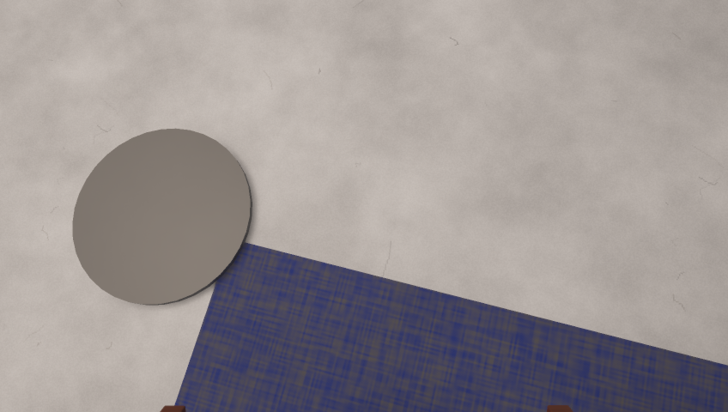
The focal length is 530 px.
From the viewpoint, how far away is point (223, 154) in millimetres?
303

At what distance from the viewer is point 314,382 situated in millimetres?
268

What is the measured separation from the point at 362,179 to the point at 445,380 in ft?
0.377

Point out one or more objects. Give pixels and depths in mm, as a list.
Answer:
- coaster (162, 216): 295 mm

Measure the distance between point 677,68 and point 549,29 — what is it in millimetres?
75

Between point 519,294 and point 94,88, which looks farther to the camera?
point 94,88

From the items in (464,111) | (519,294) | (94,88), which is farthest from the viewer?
(94,88)

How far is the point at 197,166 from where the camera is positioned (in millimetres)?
303

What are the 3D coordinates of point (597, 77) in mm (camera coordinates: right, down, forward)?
(134, -74, 304)

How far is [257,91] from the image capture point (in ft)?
1.045

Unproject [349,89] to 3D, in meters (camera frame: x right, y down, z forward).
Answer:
(-0.008, -0.069, 0.314)

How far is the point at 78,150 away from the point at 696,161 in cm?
35.2

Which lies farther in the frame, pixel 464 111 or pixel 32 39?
pixel 32 39

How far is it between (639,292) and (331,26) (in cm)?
23.0

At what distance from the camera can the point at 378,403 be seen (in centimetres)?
26.3

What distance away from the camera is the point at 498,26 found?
318 mm

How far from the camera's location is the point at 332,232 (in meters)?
0.290

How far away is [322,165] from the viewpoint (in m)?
0.302
